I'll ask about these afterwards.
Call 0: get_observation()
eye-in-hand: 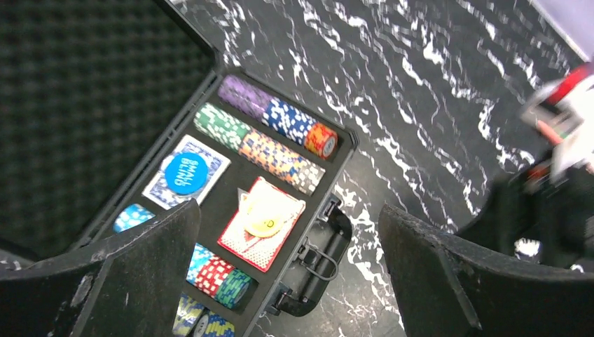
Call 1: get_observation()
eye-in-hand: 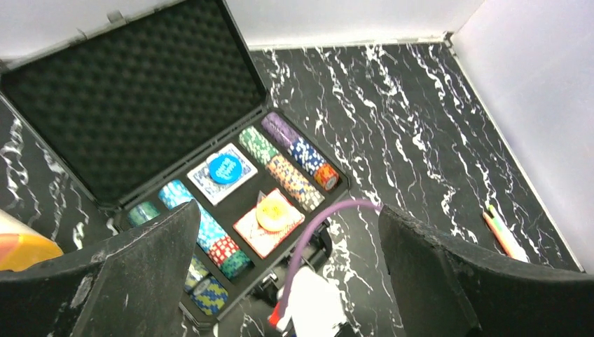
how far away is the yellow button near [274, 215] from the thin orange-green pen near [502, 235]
480 mm
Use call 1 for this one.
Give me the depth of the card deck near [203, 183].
465 mm
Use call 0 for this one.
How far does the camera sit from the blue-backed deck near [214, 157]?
372 mm
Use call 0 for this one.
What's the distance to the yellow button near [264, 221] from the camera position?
336 mm
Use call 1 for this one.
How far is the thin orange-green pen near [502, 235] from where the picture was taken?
603 mm
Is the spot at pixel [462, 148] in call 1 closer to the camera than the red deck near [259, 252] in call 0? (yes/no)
no
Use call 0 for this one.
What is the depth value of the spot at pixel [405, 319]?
116 mm
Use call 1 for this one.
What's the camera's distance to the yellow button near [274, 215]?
449 mm
